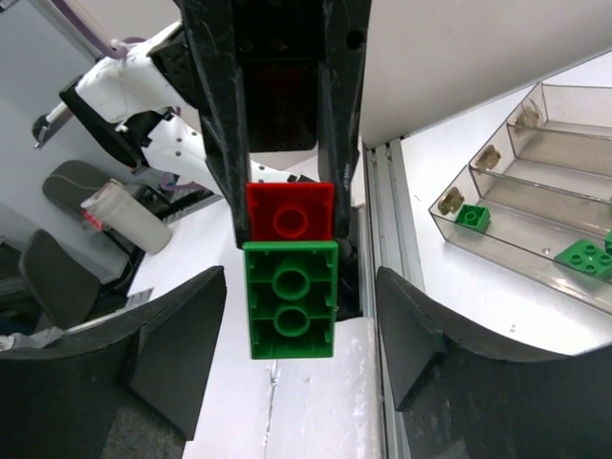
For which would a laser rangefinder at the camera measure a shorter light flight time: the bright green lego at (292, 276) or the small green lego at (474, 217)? the bright green lego
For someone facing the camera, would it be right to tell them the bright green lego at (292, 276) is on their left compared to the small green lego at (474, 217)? no
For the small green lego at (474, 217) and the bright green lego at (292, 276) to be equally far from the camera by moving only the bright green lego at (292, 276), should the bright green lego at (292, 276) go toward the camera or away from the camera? away from the camera
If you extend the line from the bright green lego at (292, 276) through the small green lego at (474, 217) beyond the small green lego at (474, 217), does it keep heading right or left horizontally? right
